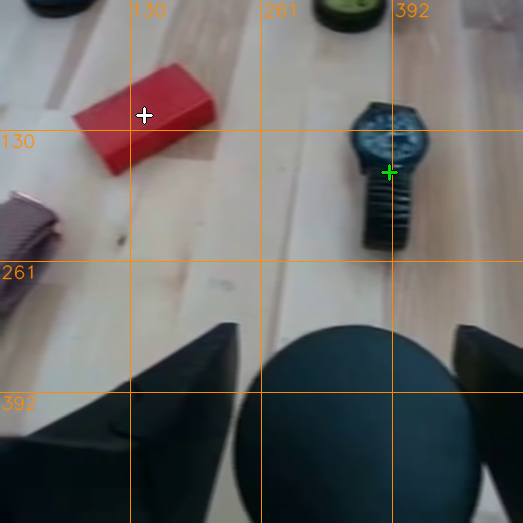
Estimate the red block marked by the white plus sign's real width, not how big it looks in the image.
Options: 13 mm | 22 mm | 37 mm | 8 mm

37 mm

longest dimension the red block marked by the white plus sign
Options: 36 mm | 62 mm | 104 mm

62 mm

